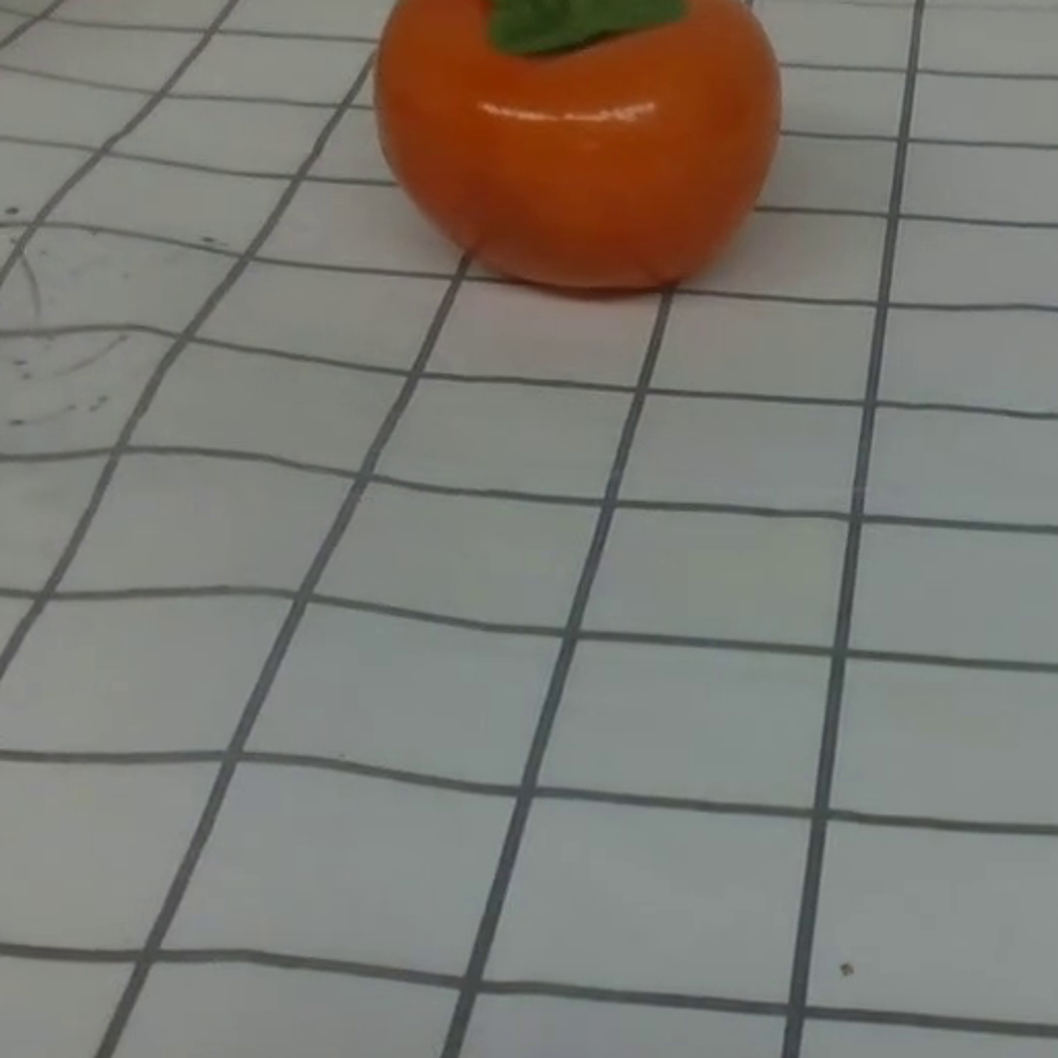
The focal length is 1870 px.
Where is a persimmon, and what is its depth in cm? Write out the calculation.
Location: (574, 133)
Edge pixels: (378, 124), (780, 124)
Size in the image = 780 - 378 = 402 px
Actual size: about 8.4 cm
Distance from the camera = focal length * actual size / size in the image = 1870 * 8.4 / 402 = 39.1 cm
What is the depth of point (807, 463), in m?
0.37
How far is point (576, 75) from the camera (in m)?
0.38
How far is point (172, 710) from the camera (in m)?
0.32
